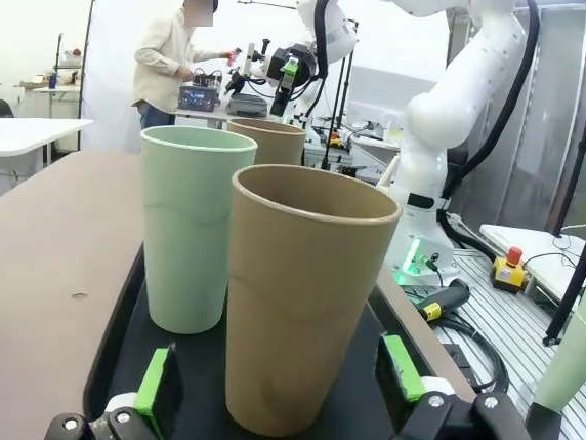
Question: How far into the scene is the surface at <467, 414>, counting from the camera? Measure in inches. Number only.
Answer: 3.6

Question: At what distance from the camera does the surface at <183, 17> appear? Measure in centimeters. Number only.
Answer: 201.5

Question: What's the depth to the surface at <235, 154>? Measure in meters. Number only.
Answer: 0.236

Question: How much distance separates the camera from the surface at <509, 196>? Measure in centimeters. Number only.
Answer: 299.6

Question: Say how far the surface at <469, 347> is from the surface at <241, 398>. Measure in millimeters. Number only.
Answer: 513

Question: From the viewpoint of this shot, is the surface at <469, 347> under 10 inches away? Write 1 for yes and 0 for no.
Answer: 0

